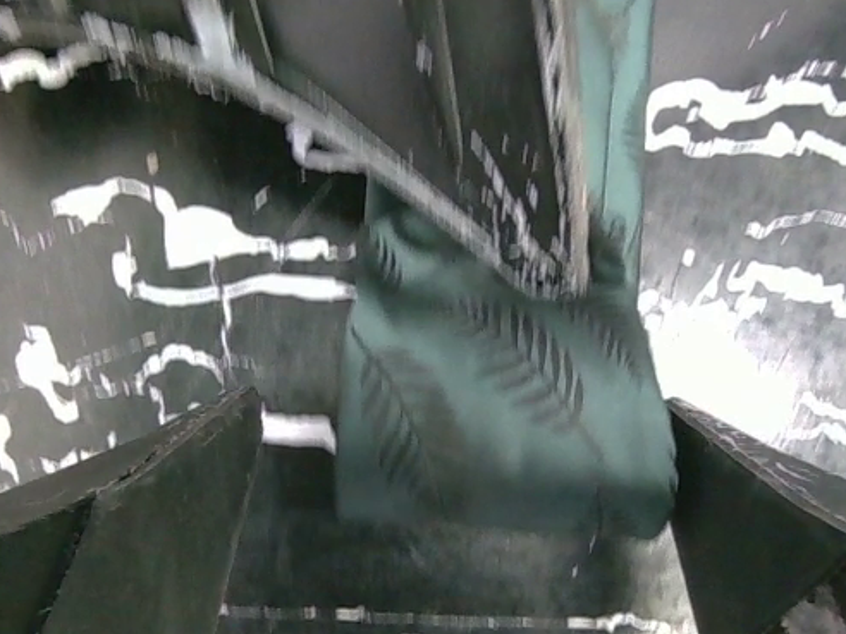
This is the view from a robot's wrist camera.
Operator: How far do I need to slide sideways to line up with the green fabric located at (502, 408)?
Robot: About 0.8 centimetres to the right, I think.
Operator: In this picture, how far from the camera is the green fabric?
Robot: Around 12.3 centimetres.
